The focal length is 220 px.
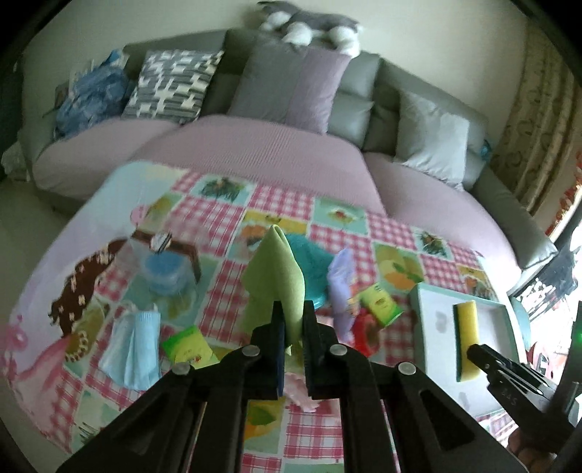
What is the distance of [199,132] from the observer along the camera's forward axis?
0.63m

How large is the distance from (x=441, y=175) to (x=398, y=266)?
70.0 cm

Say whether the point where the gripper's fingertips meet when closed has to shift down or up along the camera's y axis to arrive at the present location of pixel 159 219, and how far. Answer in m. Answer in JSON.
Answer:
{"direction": "up", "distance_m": 0.076}

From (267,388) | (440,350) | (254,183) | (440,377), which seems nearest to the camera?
(267,388)

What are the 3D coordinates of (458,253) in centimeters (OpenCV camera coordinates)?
(43.5, 0.9, 45.8)

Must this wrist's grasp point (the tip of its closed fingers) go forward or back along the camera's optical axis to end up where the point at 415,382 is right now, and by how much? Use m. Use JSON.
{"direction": "back", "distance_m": 0.077}

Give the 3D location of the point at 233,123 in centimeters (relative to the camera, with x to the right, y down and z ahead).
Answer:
(-21.3, -47.7, 72.3)

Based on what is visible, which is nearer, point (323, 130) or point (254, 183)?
point (254, 183)

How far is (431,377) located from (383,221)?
33.9cm

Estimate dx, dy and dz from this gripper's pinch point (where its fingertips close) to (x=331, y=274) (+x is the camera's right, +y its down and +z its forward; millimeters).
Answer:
(36, -14, 57)

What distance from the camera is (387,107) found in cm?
83.5

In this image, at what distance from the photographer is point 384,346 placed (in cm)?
27.1

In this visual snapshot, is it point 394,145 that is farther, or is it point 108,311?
point 394,145

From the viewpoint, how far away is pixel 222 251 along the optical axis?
12.83 inches

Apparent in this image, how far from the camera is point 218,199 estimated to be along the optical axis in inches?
15.78

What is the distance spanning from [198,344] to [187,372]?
17.0 centimetres

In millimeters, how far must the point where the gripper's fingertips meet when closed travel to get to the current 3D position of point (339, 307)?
95

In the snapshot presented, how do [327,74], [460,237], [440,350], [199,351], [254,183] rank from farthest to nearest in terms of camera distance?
[327,74] > [460,237] > [254,183] > [440,350] > [199,351]

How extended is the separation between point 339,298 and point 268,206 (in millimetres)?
265

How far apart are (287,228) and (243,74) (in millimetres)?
752

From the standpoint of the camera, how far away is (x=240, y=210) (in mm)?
393

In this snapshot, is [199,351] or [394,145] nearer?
[199,351]

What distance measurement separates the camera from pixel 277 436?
17.4 centimetres

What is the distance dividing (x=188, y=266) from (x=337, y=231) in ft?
0.89

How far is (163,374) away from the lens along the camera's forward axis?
191mm

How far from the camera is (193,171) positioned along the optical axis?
0.45 m

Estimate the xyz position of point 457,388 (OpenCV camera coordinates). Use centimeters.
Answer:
(25.9, 21.3, 22.3)
